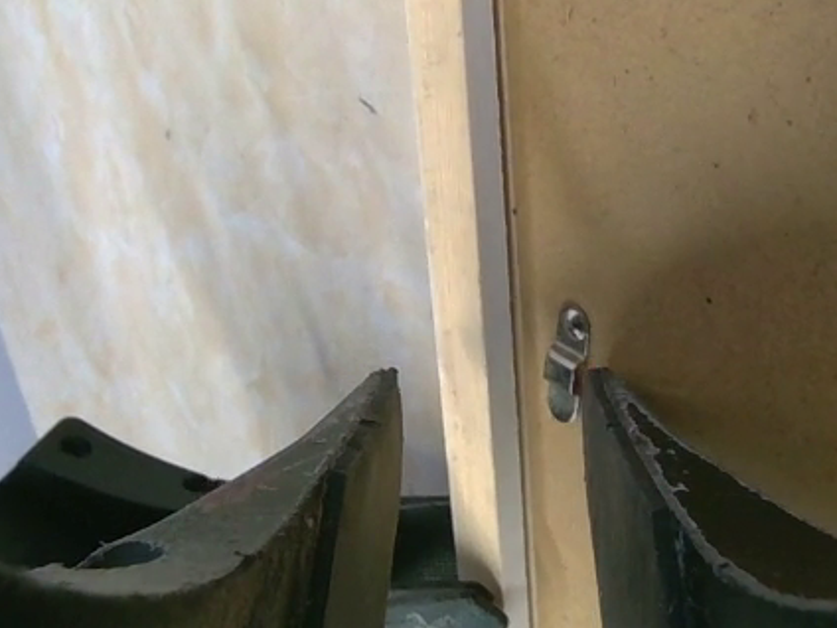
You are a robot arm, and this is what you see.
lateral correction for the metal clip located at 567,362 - right
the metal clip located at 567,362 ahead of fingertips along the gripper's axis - 0.008 m
